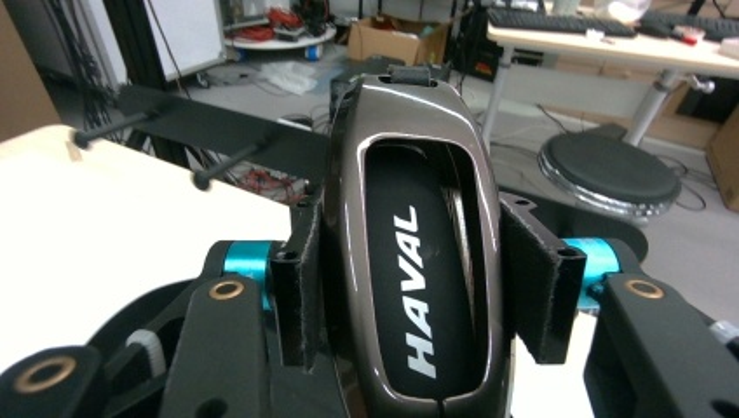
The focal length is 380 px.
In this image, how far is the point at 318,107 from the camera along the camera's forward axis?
6.862 feet

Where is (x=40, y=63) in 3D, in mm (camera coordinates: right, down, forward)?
(-1647, -727, 1888)

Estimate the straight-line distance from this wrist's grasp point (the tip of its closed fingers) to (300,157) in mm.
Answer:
74

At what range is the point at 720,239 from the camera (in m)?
1.462

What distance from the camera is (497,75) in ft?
5.001

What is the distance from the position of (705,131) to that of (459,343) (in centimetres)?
261.4

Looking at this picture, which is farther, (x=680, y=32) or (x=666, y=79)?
(x=666, y=79)

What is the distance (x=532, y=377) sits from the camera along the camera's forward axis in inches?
11.23

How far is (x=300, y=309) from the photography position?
0.232ft

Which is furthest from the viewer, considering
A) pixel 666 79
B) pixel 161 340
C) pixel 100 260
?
pixel 666 79

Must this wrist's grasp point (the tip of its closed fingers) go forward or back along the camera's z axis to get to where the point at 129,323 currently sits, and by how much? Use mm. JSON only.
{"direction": "forward", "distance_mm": 170}

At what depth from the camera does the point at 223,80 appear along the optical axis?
2.276 m

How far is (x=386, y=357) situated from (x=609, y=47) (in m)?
1.279

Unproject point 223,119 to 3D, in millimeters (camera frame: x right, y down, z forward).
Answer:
(-67, -41, 174)

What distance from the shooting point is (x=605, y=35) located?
1.124m

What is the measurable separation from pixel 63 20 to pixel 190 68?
1288 mm

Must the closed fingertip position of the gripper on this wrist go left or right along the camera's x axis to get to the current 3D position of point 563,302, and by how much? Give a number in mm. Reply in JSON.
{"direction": "right", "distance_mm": 27}

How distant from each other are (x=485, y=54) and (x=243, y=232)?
2.576 metres

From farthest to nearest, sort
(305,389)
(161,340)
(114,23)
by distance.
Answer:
(114,23)
(305,389)
(161,340)

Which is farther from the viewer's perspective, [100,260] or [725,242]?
[725,242]

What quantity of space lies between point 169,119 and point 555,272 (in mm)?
189

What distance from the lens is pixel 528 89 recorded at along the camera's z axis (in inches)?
63.19

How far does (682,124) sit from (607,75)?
0.884 m

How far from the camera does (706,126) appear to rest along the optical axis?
196.1 centimetres

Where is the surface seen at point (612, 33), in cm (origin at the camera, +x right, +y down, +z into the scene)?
(73.5, -52.8, 113.5)

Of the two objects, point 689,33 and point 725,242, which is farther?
point 725,242

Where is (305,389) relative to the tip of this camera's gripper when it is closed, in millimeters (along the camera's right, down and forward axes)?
(-54, 122, 156)
